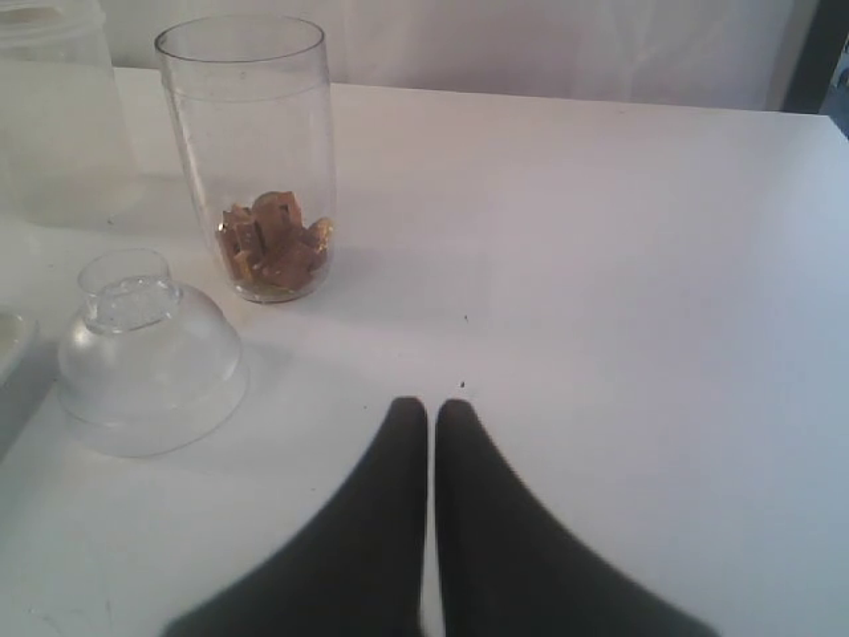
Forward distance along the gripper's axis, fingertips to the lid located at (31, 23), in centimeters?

35.2

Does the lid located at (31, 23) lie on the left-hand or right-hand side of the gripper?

left

